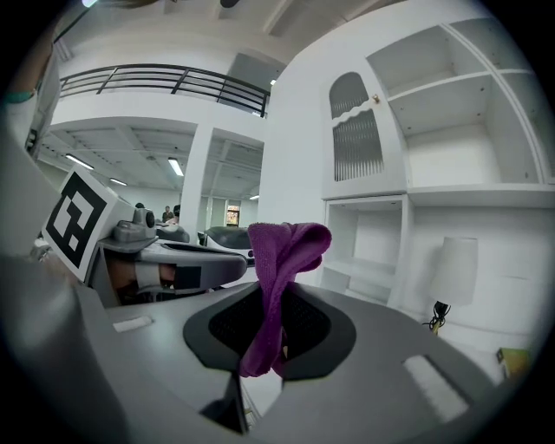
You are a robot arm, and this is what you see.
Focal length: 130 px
Q1. Find the depth of the spot at column 211, row 177. Roughly is fine.
A1. Approximately 351 centimeters.

Q2. How far is the cloth @ column 282, row 252 from me, looking through this camera? Roughly is fine.
A2. Approximately 10 centimeters.

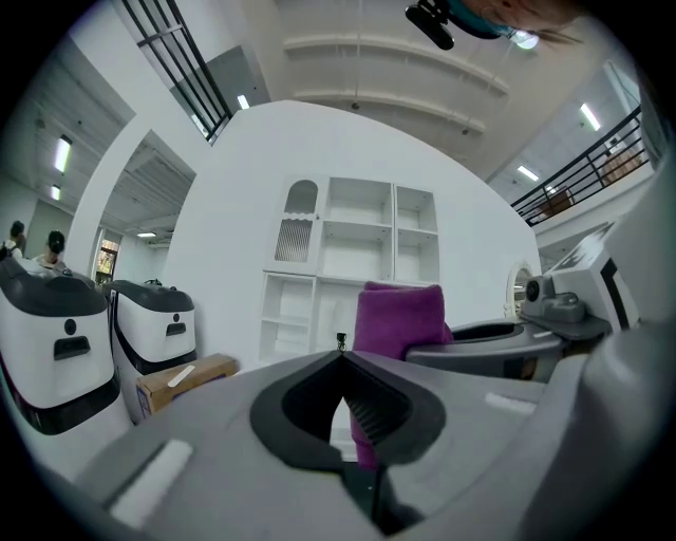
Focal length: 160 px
Q3. Find the depth of the cloth @ column 398, row 315. Roughly is fine.
A3. Approximately 11 centimeters.

Q4. How far is the spot at column 238, row 292 from me, looking through this camera? Roughly is fine.
A4. Approximately 104 centimeters.

